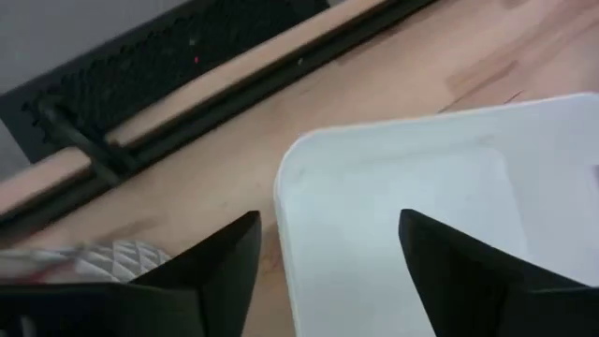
* **side shift to align with the black rail near (202, 116):** 0.09 m left
* **TCP to the black rail near (202, 116) along tool axis:** 0.15 m
